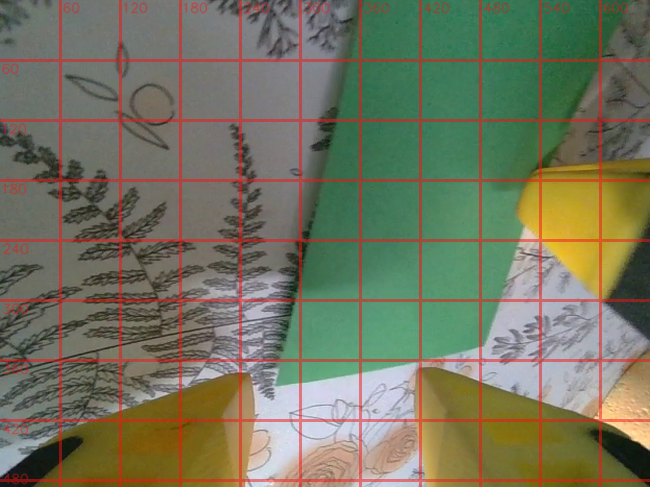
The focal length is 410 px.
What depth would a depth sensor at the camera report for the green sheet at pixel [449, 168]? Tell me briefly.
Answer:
About 12.0 cm.
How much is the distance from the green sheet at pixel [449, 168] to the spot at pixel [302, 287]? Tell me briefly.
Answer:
Close to 5.6 cm.
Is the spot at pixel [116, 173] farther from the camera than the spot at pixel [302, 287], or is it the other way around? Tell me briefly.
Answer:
It's the spot at pixel [302, 287].
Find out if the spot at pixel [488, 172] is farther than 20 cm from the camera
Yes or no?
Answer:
No.
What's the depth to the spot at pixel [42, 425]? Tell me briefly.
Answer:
It's about 8.7 cm away.
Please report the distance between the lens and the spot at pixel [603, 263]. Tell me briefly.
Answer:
Close to 10.3 cm.
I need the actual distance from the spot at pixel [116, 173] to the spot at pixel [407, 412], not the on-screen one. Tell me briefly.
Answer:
About 14.1 cm, straight-line.
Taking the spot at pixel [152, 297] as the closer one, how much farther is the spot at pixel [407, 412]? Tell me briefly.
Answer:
I'd say 7.6 cm.
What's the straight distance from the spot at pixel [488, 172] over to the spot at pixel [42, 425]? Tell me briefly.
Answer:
Roughly 13.6 cm.
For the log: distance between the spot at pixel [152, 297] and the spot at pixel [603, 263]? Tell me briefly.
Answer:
I get 11.1 cm.
